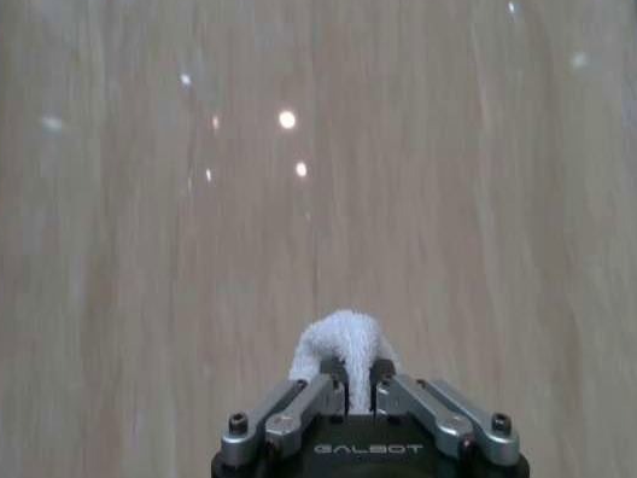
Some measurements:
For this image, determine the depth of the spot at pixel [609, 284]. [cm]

The spot at pixel [609, 284] sits about 26.3 cm away.

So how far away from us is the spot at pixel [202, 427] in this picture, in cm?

Depth: 26.1 cm.

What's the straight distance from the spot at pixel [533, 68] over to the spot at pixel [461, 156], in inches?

roughly 3.0 in

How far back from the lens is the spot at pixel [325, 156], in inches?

Roughly 11.0 in.

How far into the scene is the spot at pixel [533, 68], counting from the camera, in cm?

I'd estimate 28.1 cm.

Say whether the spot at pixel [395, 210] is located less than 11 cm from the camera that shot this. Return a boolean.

False

